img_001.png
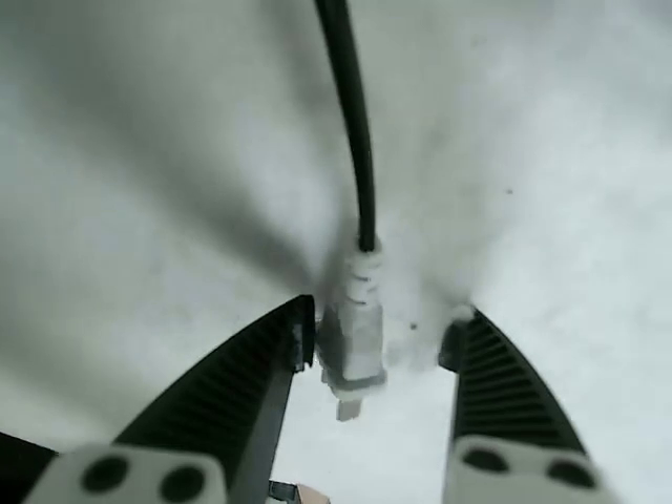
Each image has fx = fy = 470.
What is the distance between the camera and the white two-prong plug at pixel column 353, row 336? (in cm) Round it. about 11 centimeters
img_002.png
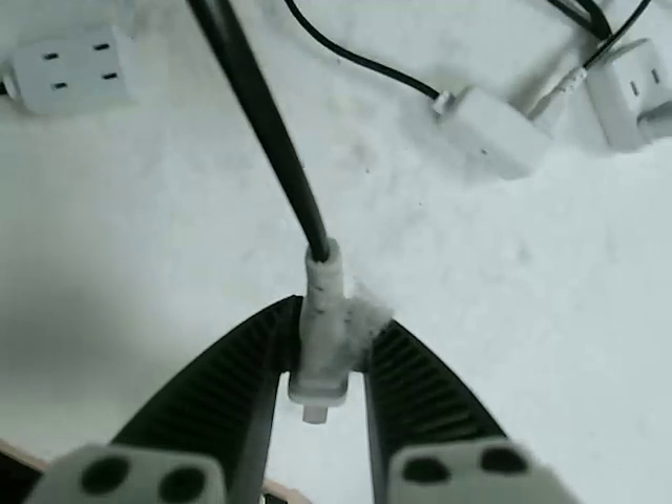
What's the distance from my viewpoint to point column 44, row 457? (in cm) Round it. about 24 centimeters
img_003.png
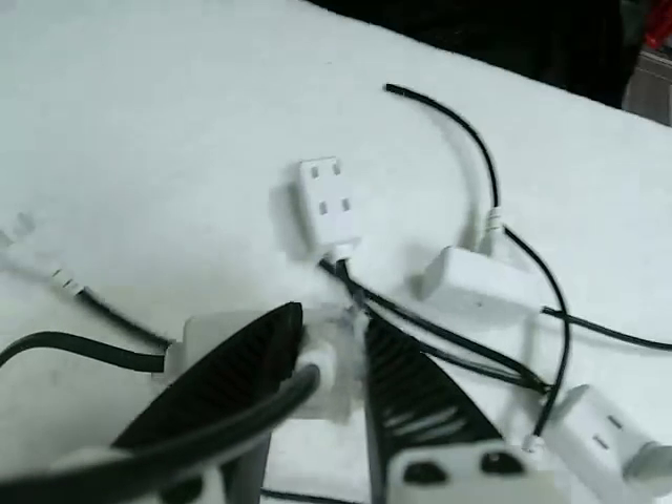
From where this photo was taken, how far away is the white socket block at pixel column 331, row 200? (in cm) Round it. about 24 centimeters
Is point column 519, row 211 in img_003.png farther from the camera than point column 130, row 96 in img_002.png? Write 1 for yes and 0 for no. 1
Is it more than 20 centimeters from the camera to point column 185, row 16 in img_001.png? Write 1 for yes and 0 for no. 0
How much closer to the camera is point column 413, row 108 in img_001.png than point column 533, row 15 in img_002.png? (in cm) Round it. 15 centimeters
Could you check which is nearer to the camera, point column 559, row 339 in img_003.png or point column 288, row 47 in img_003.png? point column 559, row 339 in img_003.png
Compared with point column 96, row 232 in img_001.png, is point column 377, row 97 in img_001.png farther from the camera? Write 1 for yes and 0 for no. 0
